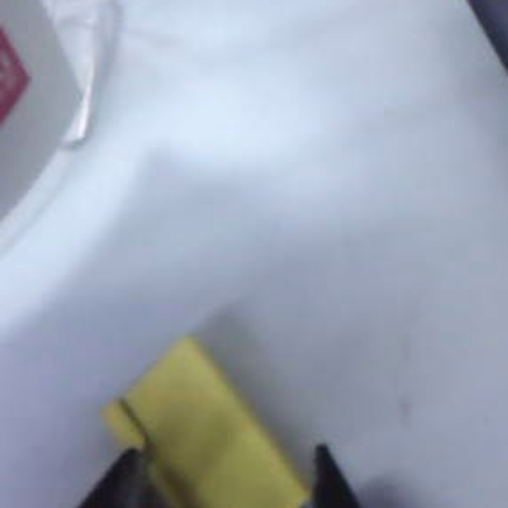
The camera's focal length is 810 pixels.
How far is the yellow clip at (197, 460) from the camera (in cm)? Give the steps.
Real size ≈ 1.5 cm
Edges: (158, 490), (254, 417)
Size in pixels = √((254 − 158)² + (490 − 417)²) = 121 px
Distance = focal length × real size / size in pixels = 810 × 1.5 / 121 = 10.0 cm
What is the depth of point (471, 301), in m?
0.119
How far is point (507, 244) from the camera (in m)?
0.122
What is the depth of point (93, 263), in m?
0.118
